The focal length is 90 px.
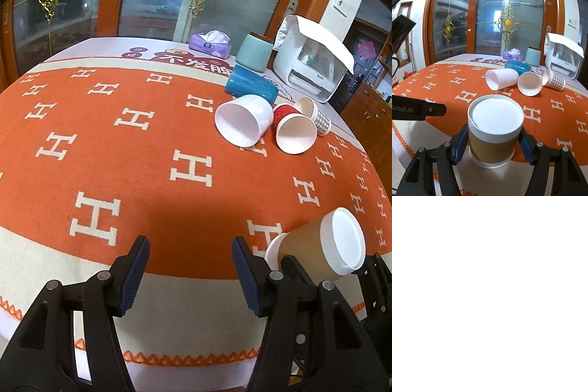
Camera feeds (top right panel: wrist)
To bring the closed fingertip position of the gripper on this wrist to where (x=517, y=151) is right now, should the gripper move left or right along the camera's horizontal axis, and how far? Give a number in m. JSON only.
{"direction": "right", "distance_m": 0.040}

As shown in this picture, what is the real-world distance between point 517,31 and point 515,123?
0.87 metres

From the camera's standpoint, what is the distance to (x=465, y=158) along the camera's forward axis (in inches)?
4.63

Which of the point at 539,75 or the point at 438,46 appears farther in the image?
the point at 438,46

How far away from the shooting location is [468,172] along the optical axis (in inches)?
3.90

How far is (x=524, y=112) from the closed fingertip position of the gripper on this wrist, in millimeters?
110

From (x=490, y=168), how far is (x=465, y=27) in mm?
1139

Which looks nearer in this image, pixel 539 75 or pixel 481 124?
pixel 481 124

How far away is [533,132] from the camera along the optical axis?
160 millimetres

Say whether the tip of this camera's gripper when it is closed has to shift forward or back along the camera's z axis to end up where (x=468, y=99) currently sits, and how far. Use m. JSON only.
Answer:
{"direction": "forward", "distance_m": 0.112}

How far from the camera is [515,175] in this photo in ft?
0.31

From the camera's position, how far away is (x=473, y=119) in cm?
8.0

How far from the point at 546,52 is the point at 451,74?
73.2cm

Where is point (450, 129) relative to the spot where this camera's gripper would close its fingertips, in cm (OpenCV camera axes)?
(-8.3, 1.6, 3.3)

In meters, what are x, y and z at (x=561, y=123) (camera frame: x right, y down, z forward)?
(0.180, 0.061, 0.175)

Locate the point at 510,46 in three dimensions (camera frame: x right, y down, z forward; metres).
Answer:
(0.185, -0.484, 0.754)

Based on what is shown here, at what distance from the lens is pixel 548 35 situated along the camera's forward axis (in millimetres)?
431

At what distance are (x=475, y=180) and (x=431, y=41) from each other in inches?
59.05

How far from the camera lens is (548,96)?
0.27m

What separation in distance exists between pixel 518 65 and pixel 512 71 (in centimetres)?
10.2

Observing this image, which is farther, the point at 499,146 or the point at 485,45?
the point at 485,45

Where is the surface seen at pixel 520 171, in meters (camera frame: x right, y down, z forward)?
(0.044, 0.108, 0.101)

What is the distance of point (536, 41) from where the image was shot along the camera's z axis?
635 mm

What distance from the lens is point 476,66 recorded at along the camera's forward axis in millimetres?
478

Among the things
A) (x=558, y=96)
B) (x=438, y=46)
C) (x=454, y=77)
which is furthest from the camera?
(x=438, y=46)

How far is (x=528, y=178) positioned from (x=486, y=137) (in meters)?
0.11

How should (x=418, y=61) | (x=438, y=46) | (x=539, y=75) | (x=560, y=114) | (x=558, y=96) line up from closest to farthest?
(x=560, y=114), (x=558, y=96), (x=539, y=75), (x=438, y=46), (x=418, y=61)
